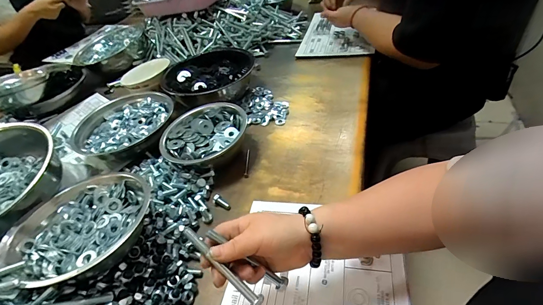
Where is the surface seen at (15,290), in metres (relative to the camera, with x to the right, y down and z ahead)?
(-0.280, 0.151, 0.321)

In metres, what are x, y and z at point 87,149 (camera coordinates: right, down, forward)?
(-0.389, -0.006, 0.620)

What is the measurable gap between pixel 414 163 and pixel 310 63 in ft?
1.68

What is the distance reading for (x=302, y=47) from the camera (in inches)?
36.92

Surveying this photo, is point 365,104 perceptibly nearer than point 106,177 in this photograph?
No

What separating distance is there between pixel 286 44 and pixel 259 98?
368mm

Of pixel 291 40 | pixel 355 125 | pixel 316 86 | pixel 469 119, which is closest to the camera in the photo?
pixel 355 125

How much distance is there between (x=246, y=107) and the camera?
2.358 feet

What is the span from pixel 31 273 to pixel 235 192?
0.29 m

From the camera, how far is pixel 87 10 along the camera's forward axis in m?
1.40

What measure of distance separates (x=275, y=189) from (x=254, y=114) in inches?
9.46

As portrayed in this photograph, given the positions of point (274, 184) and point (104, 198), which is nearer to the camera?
point (104, 198)

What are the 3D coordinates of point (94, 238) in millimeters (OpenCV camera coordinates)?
(-239, 117, 394)

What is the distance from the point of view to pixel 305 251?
302 mm

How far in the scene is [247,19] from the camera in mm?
996

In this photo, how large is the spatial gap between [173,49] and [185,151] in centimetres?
57.2

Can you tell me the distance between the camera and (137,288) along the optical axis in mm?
384

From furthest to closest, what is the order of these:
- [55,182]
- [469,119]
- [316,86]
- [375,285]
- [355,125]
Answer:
1. [469,119]
2. [316,86]
3. [355,125]
4. [55,182]
5. [375,285]

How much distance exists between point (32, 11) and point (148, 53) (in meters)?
0.53

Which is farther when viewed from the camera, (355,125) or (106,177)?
(355,125)

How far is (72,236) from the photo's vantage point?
1.304 ft

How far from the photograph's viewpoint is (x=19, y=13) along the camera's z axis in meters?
1.15

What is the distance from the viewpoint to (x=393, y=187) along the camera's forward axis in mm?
321
